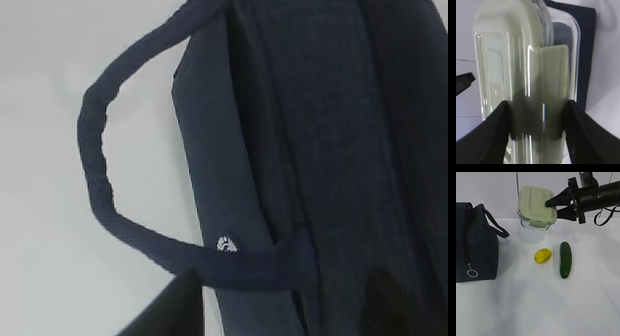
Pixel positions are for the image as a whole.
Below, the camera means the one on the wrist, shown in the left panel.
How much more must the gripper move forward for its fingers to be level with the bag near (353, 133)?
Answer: 8.4cm
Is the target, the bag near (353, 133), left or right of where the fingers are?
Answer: right
